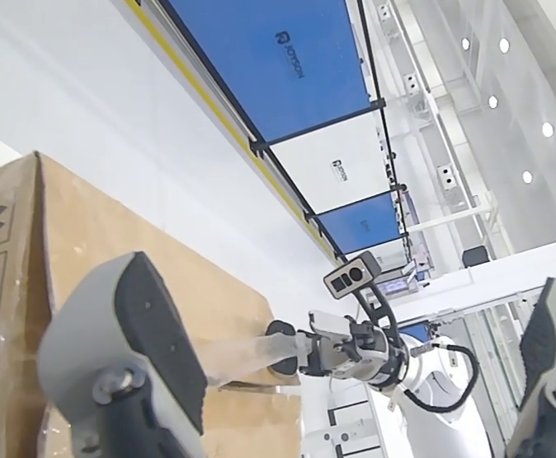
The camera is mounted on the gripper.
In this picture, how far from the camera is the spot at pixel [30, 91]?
Depth: 4.5 feet.
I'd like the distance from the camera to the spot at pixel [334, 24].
Estimated at 8.1 feet.
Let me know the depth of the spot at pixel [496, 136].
20.6 feet or so.
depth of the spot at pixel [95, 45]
Maybe 5.9 feet.
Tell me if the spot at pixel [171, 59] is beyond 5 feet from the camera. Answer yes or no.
Yes.
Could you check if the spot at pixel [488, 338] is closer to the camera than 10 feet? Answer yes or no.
No.
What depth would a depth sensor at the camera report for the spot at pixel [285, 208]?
Its depth is about 12.5 feet.
